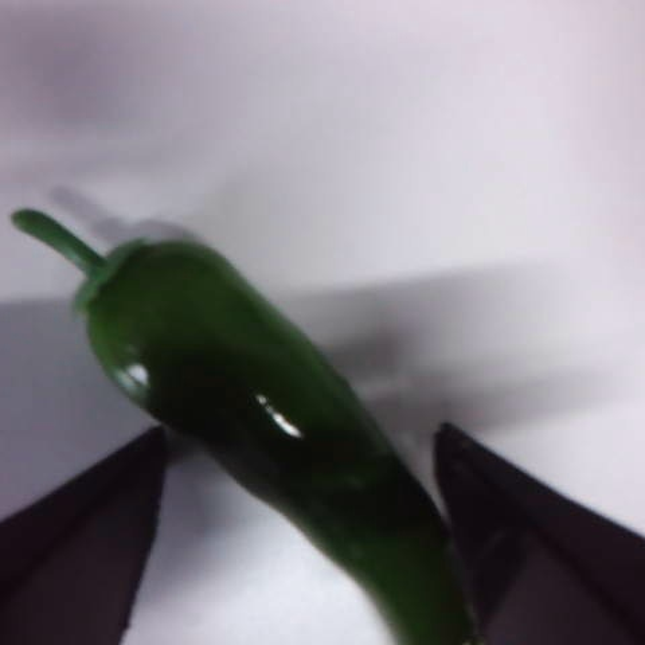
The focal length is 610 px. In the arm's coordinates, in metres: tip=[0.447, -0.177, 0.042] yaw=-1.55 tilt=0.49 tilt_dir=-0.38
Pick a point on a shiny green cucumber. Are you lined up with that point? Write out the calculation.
Shiny green cucumber: at (251, 405)
Spot straight below the gripper: (300, 446)
Gap right in the image ~ -0.013 m
Gap up in the image ~ 0.010 m
Image right, in the arm's axes = (cos(yaw), sin(yaw)) = (cos(-1.55), sin(-1.55)) = (0.021, -1.000)
Image up, in the arm's axes = (-sin(yaw), cos(yaw)) = (1.000, 0.021)
Move = gap right * image right + gap up * image up = -0.013 * (0.021, -1.000) + 0.010 * (1.000, 0.021) = (0.010, 0.013) m
Goal = tip + move = (0.447, -0.177) + (0.010, 0.013) = (0.457, -0.164) m
Distance to move = sqrt(0.010**2 + 0.013**2) = 0.016 m
Lined up (within 0.02 m)? 0.016 < 0.02, so yes
